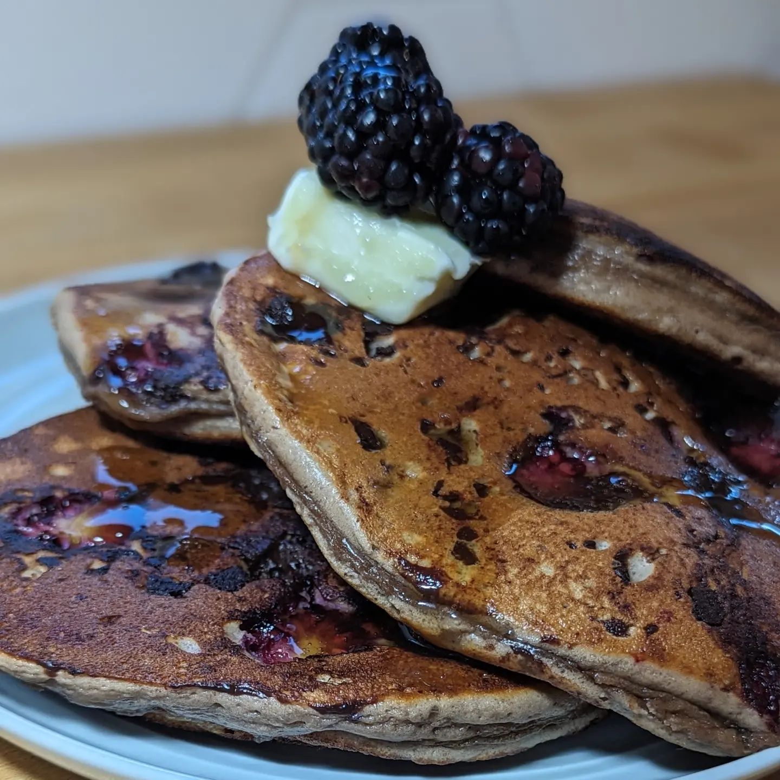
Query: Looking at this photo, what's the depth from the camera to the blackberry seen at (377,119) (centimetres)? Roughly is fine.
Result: It's about 17 centimetres away.
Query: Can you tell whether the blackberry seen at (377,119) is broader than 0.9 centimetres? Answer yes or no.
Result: Yes
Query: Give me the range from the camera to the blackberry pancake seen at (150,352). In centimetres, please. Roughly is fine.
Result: 20 centimetres, roughly.
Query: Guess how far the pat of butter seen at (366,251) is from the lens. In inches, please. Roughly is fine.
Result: That's 7 inches.
